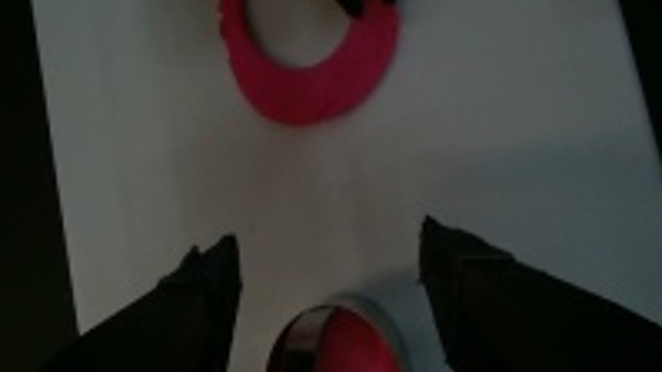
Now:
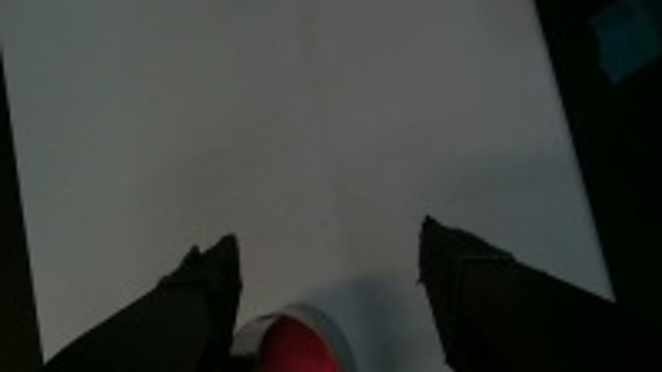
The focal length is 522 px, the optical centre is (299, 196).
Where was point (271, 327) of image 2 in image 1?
[328, 318]
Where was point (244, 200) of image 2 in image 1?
[291, 183]
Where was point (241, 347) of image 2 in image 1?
[299, 341]
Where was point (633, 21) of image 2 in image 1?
out of view
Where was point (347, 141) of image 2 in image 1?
[402, 121]
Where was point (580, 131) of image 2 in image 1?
[660, 112]
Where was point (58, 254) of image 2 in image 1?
[95, 235]
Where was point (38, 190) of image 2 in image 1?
[73, 170]
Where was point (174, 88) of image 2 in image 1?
[216, 63]
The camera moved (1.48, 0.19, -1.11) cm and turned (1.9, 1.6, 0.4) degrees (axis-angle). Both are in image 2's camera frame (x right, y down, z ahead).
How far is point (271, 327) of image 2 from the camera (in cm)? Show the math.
Same point in image 1: (328, 318)
Lens distortion: small, but non-square pixels can throw off triangulation
Estimated depth ~ 18.4 cm
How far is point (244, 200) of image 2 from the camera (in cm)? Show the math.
Same point in image 1: (291, 183)
Lens distortion: small
Without the rotation = (291, 183) rotated by (-1.9, -1.6, -0.4) degrees = (276, 200)
Shift in x = 276 - 244 = 32 px
Pixels from centre = 276 - 299 = -23 px
Depth = (focal length * move right - pixels from centre * move ahead) / shift = (522 * 1.48 - (-23) * (-1.11)) / 32 = (772.56 - 25.53) / 32 = 747.03 / 32 = 23.3 cm
